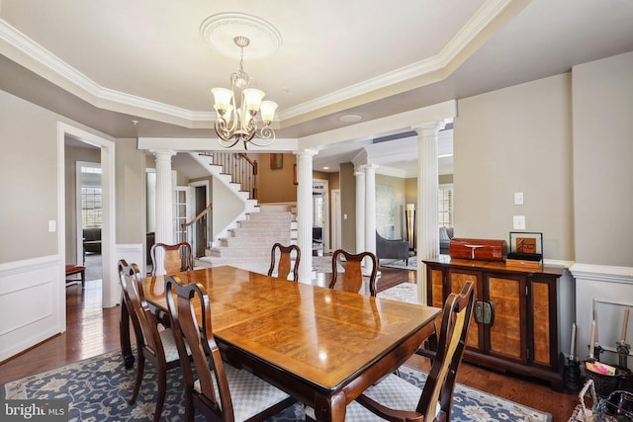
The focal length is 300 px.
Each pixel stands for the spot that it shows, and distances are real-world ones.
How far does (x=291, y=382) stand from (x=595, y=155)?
263 cm

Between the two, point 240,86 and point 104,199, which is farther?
point 104,199

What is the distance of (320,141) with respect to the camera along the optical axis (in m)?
4.29

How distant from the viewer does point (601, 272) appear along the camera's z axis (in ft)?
7.13

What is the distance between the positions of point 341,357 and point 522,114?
104 inches

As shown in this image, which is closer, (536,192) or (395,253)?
(536,192)

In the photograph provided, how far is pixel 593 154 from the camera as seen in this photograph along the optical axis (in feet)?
7.36

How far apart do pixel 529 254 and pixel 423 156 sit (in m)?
1.36

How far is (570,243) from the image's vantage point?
248 centimetres

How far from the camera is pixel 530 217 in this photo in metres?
2.64

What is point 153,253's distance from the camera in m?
3.19

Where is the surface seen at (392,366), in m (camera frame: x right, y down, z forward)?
(0.32, 0.67, 1.31)

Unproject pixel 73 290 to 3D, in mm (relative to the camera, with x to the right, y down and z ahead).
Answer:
(-4111, 1340, 5160)

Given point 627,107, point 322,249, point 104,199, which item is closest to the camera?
point 627,107

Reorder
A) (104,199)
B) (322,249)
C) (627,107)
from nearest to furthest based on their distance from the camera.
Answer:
1. (627,107)
2. (104,199)
3. (322,249)

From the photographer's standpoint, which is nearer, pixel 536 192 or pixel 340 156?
pixel 536 192

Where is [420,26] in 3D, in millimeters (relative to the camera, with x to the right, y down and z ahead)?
(730, -1294, 2133)

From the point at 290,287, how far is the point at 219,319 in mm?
801

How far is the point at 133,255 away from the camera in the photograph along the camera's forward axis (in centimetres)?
444

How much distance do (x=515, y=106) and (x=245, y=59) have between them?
7.81 ft

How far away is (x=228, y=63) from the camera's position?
8.66 ft

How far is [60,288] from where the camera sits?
11.2 feet

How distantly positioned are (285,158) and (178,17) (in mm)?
6507
